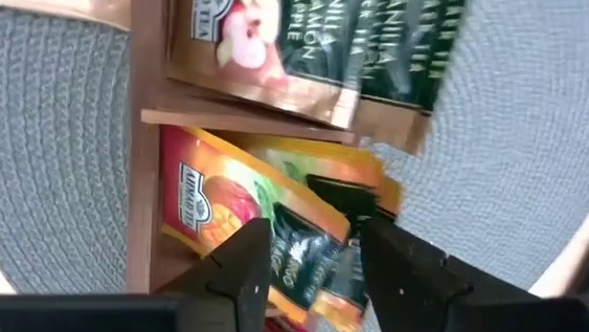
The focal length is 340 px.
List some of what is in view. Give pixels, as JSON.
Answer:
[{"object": "orange-yellow sachets", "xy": [249, 214]}]

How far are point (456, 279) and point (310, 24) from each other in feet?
0.260

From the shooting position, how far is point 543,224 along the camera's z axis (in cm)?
24.9

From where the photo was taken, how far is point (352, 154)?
0.104 meters

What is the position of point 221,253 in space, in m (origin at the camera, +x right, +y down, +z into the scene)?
(-0.017, 0.020, 0.076)

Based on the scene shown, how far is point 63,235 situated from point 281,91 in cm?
12.7

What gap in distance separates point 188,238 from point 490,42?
0.179 m

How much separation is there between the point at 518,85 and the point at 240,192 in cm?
17.6

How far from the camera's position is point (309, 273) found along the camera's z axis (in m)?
0.116

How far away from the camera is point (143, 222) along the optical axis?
113 mm

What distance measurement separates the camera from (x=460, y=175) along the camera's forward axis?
0.686ft

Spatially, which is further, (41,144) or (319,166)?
(41,144)

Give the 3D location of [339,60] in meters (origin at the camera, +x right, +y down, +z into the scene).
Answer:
(0.013, -0.032, 0.103)

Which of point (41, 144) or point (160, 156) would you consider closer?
point (160, 156)

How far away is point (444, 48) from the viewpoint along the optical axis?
0.300ft

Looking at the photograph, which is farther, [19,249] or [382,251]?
[19,249]

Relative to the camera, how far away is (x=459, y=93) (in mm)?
188

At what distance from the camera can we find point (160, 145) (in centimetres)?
11.5
